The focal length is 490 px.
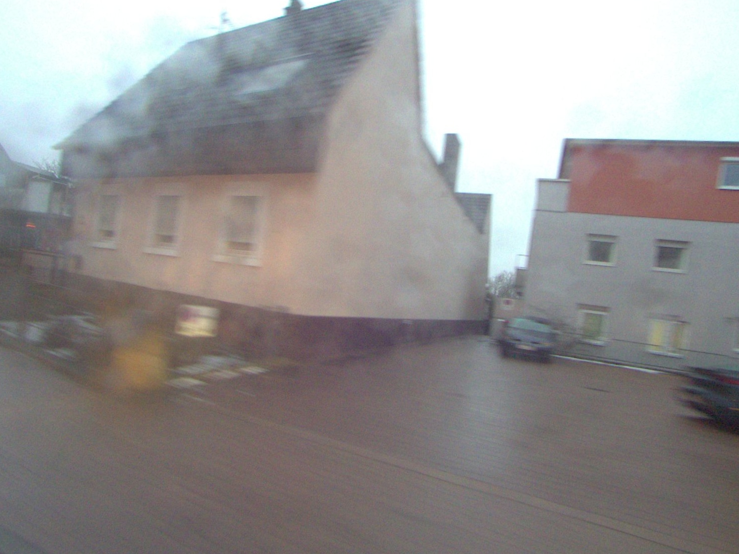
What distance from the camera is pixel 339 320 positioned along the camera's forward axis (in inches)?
408

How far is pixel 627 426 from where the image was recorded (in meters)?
7.37

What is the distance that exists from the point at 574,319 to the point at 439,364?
569 inches

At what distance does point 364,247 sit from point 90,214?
767 cm

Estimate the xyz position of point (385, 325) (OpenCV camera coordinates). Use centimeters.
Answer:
(45, 130, 1373)

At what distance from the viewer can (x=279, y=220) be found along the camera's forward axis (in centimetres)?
933

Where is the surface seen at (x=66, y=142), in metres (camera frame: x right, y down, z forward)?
(-8.05, -3.43, 12.95)

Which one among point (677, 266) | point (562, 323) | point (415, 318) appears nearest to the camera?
point (415, 318)

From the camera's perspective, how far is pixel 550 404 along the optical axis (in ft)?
28.2

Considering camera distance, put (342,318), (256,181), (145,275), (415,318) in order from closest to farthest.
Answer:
(256,181) → (342,318) → (145,275) → (415,318)

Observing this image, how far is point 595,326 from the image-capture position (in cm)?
2389

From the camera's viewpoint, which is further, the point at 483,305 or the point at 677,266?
the point at 483,305

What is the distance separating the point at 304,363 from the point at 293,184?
3.20 metres

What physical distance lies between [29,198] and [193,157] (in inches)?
754

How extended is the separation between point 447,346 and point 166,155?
11.2 metres

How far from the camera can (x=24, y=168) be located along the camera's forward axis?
115ft

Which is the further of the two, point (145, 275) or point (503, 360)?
point (503, 360)

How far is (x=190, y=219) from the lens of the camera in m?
10.8

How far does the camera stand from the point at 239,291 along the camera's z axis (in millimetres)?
9755

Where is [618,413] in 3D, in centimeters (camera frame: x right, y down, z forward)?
(425, 225, 850)

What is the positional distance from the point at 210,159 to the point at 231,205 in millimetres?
948

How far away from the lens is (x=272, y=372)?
781 cm

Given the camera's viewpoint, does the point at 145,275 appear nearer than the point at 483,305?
Yes
